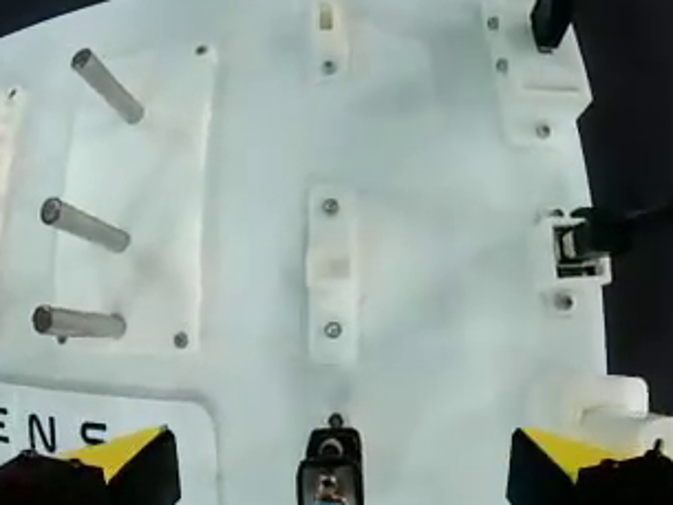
Who's farther from the camera here, the spot at column 89, row 124 or the spot at column 343, row 382? the spot at column 89, row 124
Say the depth of the spot at column 166, row 124. approx. 16.4 cm
Work out how far the spot at column 272, row 120 is from the camera's viewpoint. approx. 16.6 cm
i need the depth for the spot at column 393, row 109 approx. 16.3 cm
Tell which is farther away: the spot at column 563, row 393 or the spot at column 140, row 76. the spot at column 140, row 76
